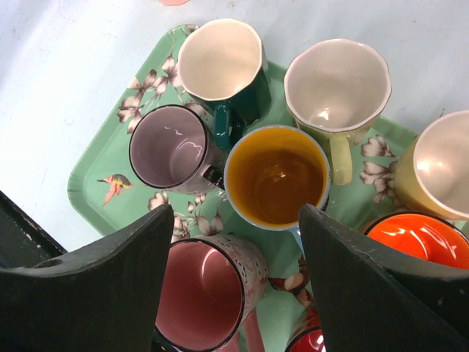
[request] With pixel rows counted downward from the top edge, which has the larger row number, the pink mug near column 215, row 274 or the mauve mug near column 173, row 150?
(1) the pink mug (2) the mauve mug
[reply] 1
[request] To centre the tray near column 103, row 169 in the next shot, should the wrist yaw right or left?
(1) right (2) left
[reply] 2
